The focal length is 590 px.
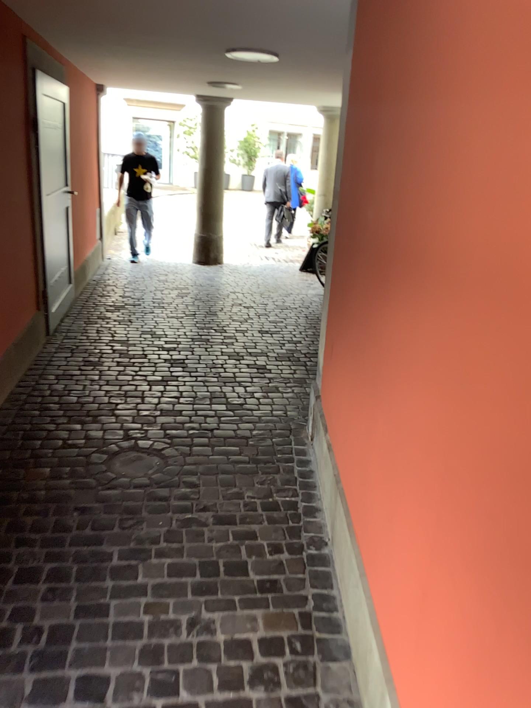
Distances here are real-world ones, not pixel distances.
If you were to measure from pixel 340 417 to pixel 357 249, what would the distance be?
60 cm

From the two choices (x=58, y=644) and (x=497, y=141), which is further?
(x=58, y=644)

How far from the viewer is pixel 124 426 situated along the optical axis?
3051mm

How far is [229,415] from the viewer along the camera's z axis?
3.30 meters

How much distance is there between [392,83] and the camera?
5.44 feet

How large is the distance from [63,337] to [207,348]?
111cm

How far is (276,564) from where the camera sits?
210cm

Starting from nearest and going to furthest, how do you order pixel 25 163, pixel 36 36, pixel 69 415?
pixel 69 415, pixel 25 163, pixel 36 36

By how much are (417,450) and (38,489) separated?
176 cm

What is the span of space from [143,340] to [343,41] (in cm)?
250

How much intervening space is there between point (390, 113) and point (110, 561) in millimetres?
1703

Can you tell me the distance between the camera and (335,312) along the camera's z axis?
2.23 m

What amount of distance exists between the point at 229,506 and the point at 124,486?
46 centimetres

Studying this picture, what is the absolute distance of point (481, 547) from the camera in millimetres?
875

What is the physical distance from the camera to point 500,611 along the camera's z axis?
2.60 feet

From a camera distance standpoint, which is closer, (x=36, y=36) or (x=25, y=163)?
(x=25, y=163)

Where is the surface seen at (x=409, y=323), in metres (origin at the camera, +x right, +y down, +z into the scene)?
(0.34, -0.05, 1.38)

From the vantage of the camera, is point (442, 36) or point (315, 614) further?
point (315, 614)

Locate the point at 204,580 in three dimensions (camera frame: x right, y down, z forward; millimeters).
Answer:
(-202, 793, 1981)

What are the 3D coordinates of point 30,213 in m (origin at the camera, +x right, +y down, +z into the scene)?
(-1.47, -0.84, 3.69)

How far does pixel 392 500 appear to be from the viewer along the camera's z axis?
1421 mm

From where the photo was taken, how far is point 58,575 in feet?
6.36

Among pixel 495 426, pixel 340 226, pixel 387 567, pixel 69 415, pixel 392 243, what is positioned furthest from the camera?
pixel 69 415
